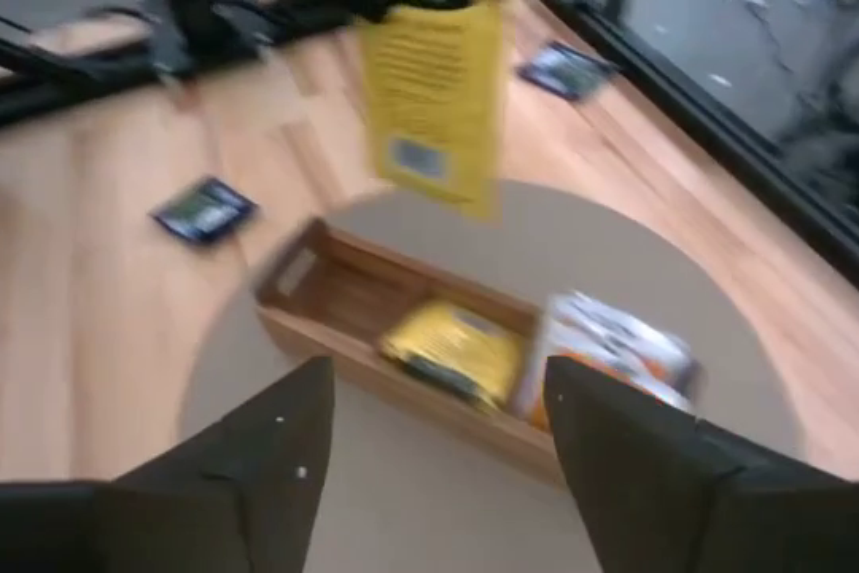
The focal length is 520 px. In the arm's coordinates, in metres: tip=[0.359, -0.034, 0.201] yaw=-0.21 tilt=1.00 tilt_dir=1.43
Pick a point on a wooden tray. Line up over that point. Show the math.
Wooden tray: at (342, 287)
Where the gripper would land: (457, 552)
Gap right in the image ≈ -0.071 m
Gap up in the image ≈ 0.169 m
Image right, in the arm's axes = (cos(yaw), sin(yaw)) = (cos(-0.21), sin(-0.21)) = (0.978, -0.208)
Image up, in the arm's axes = (-sin(yaw), cos(yaw)) = (0.208, 0.978)
Move = gap right × image right + gap up × image up = -0.071 × (0.978, -0.208) + 0.169 × (0.208, 0.978) = (-0.034, 0.180) m
Target = tip + move = (0.359, -0.034) + (-0.034, 0.180) = (0.325, 0.146) m
Distance to move = √((-0.034)² + 0.180²) = 0.183 m
Already lined up (within 0.02 m)? 0.183 ≥ 0.02, so no
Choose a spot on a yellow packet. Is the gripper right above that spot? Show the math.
Yellow packet: at (430, 50)
Where the gripper would land: (457, 552)
Gap right in the image ≈ 0.001 m
Gap up in the image ≈ 0.113 m
Image right, in the arm's axes = (cos(yaw), sin(yaw)) = (cos(-0.21), sin(-0.21)) = (0.978, -0.208)
Image up, in the arm's axes = (-sin(yaw), cos(yaw)) = (0.208, 0.978)
Move = gap right × image right + gap up × image up = 0.001 × (0.978, -0.208) + 0.113 × (0.208, 0.978) = (0.024, 0.110) m
Target = tip + move = (0.359, -0.034) + (0.024, 0.110) = (0.383, 0.076) m
Distance to move = √(0.024² + 0.110²) = 0.113 m
Lined up (within 0.02 m)? 0.113 ≥ 0.02, so no
